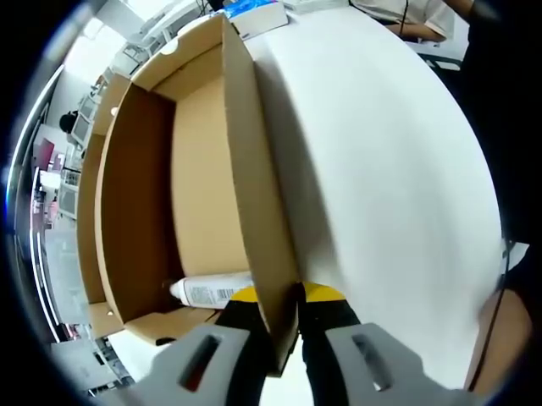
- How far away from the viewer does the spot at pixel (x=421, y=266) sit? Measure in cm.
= 11.5
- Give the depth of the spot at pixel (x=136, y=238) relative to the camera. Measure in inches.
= 5.3
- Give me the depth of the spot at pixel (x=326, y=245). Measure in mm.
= 139
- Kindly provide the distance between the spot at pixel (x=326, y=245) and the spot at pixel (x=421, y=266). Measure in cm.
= 9.2
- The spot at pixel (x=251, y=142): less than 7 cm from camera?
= no
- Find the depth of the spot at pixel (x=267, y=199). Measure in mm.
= 105
